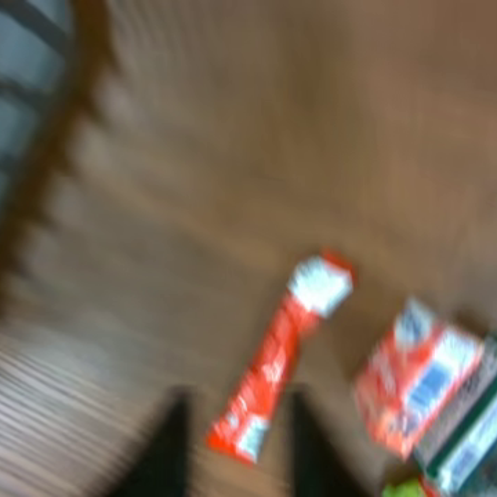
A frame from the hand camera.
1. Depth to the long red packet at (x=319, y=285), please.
27.0 cm
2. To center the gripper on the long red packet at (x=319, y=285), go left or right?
right
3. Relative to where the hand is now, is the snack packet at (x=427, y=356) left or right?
right
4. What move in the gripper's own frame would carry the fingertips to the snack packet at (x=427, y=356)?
right: 9.6 cm, then down: 8.0 cm, then forward: 11.3 cm
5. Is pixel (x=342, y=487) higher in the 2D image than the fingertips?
no
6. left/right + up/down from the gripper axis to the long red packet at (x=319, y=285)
right: 4.7 cm, then down: 6.6 cm
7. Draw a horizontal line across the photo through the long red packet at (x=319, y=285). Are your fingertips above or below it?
below
